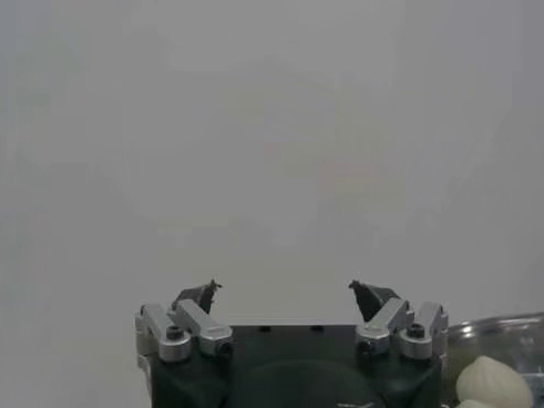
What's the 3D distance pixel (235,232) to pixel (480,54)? 53.8 centimetres.
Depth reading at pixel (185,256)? 66.1 centimetres.
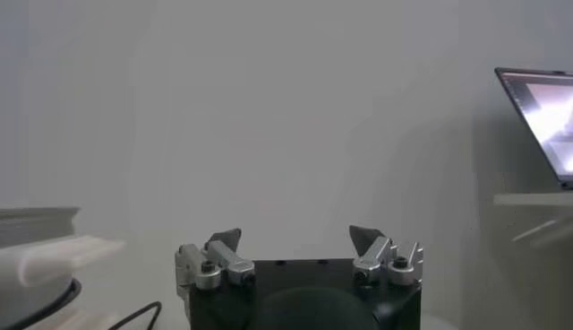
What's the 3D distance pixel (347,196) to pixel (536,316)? 43.9 centimetres.
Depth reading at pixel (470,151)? 58.1 centimetres.
